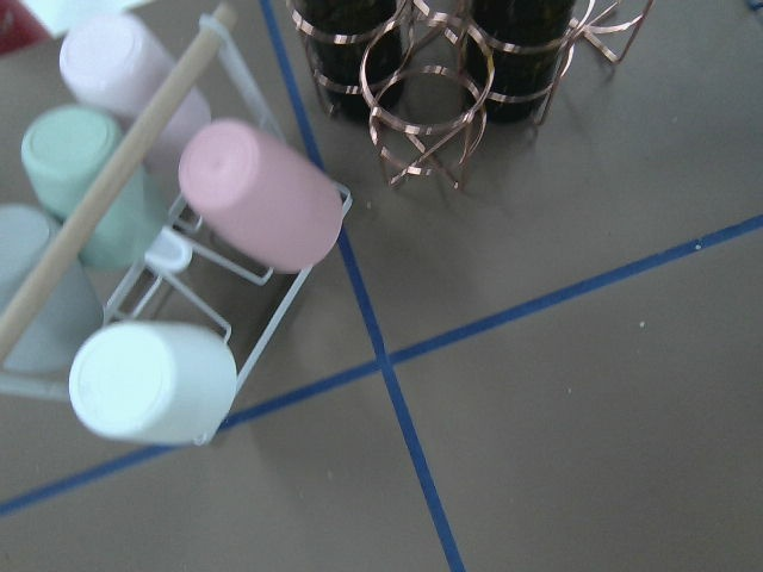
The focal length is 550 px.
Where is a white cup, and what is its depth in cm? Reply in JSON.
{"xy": [149, 381], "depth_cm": 29.2}
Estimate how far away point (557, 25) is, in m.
0.37
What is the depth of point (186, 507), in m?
0.43
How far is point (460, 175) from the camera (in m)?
0.47
